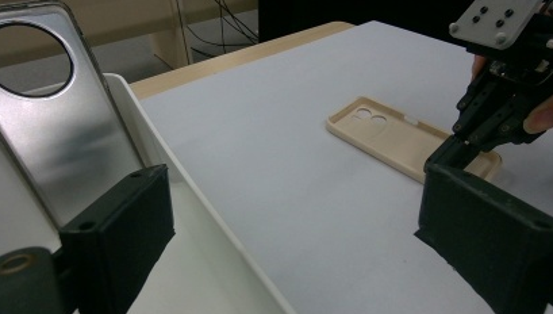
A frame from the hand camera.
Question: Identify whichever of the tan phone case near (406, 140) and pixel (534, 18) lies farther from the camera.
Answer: The tan phone case near (406, 140) lies farther out.

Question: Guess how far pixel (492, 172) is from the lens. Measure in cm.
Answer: It's 29.3 cm away.

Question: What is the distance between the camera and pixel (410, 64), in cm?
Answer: 47.6 cm, roughly.

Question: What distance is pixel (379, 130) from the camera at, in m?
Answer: 0.344 m from the camera.

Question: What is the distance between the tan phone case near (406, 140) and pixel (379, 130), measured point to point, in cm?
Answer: I get 3.1 cm.

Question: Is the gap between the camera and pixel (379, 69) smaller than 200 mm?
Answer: no

